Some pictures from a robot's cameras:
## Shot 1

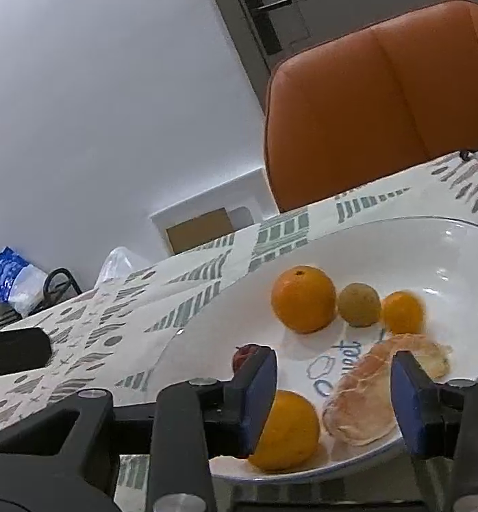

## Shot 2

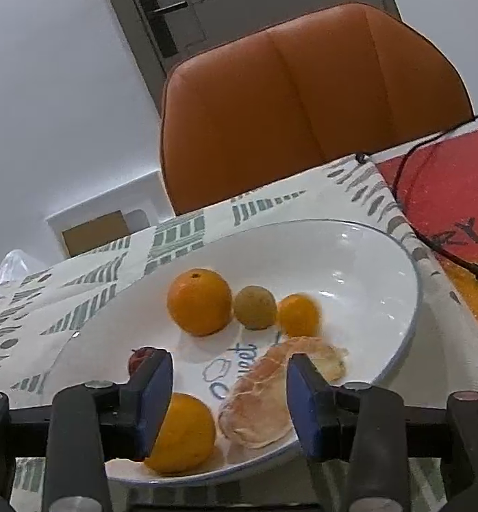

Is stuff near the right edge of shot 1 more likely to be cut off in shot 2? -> No.
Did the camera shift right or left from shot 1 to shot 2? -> Right.
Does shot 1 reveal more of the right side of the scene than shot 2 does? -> No.
